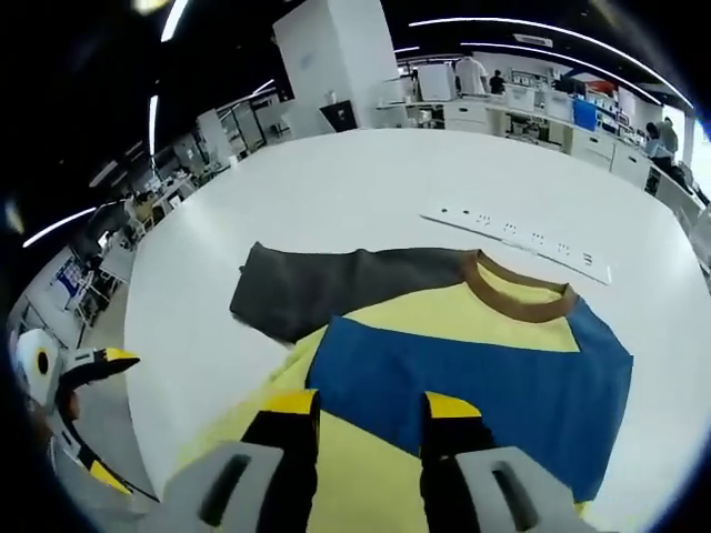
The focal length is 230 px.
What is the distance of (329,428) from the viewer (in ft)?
0.534

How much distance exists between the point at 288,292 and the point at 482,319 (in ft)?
0.707

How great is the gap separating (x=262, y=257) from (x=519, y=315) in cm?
32.8

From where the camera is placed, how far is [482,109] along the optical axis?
1350 mm

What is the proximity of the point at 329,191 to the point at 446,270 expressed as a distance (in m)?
0.334

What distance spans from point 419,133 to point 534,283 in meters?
0.736

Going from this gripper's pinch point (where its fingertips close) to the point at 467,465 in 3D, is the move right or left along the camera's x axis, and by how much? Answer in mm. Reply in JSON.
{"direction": "right", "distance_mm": 19}

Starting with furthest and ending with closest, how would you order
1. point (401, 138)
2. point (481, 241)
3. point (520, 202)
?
point (401, 138), point (520, 202), point (481, 241)

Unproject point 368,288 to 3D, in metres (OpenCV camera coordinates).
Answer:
(0.002, 0.003, 0.254)

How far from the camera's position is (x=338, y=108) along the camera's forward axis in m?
1.860

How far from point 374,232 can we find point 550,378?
0.282 m

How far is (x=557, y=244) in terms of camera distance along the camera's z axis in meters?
0.238

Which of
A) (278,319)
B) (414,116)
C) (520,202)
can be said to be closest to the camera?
(278,319)

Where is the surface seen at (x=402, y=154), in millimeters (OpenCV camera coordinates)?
(96, -348, 549)

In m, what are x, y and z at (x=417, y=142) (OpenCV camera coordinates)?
(0.156, -0.442, 0.616)

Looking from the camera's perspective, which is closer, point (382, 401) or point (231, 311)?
point (382, 401)

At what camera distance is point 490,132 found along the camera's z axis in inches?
59.70

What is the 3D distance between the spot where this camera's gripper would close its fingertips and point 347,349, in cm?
8.4

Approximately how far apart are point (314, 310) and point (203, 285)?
0.258m

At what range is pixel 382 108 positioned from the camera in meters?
2.000

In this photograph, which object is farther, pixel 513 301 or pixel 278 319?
pixel 278 319

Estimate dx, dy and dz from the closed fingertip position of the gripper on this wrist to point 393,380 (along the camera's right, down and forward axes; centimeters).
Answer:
(1.1, 2.2, 5.1)

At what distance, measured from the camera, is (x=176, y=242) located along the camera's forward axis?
22.48 inches

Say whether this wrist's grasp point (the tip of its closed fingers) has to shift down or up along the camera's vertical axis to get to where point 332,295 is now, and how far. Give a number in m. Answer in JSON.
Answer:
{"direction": "up", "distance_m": 0.044}

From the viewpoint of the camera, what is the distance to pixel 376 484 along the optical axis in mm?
126

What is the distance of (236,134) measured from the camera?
445.7 centimetres
